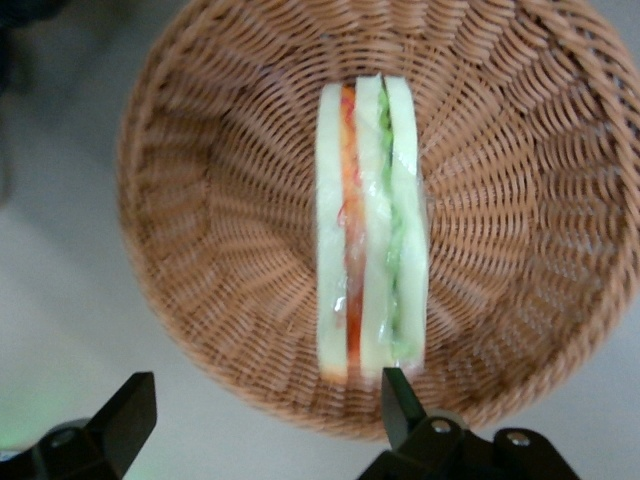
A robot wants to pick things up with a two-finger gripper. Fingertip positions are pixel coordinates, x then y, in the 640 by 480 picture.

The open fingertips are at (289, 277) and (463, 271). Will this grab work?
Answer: Yes

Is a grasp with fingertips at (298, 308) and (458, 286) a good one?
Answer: Yes

